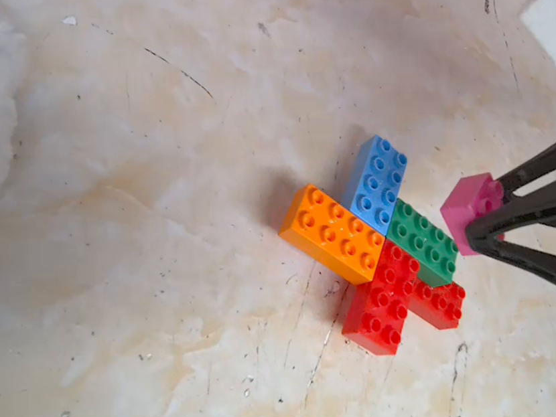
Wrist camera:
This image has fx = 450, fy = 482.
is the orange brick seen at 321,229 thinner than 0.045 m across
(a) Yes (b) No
(a) Yes
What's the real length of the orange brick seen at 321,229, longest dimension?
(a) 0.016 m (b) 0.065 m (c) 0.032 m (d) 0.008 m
(b) 0.065 m
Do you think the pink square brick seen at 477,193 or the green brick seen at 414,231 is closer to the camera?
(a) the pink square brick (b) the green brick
(a) the pink square brick
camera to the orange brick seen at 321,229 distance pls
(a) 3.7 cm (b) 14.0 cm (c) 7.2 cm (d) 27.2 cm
(d) 27.2 cm
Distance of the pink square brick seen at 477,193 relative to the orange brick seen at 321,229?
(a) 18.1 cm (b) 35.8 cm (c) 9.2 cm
(c) 9.2 cm
